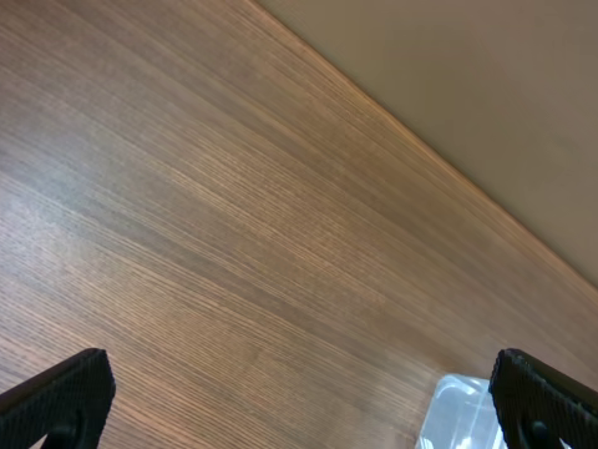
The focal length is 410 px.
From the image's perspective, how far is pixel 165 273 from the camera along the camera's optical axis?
344 millimetres

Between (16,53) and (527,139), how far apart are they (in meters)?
0.46

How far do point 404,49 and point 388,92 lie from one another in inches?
2.46

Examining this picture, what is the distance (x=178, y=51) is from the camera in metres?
0.38

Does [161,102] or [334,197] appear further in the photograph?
[334,197]

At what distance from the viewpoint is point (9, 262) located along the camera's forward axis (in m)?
0.31

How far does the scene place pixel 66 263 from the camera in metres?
0.32

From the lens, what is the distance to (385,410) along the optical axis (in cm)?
39.2

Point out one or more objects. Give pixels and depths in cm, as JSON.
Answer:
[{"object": "beige wall", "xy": [555, 112], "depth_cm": 34.0}]

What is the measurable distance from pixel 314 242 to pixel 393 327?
119mm

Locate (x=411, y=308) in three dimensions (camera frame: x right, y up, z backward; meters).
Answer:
(0.118, -0.088, -0.419)

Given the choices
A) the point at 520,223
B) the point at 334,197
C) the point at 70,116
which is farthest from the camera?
the point at 520,223

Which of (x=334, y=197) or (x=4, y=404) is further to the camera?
(x=334, y=197)

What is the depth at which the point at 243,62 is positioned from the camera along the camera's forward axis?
0.40 metres

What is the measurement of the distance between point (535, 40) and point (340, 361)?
0.31 m

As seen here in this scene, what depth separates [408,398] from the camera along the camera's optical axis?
1.318 ft

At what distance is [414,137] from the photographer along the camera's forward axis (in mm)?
452

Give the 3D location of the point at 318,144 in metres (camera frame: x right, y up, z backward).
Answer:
(0.020, 0.081, -0.411)
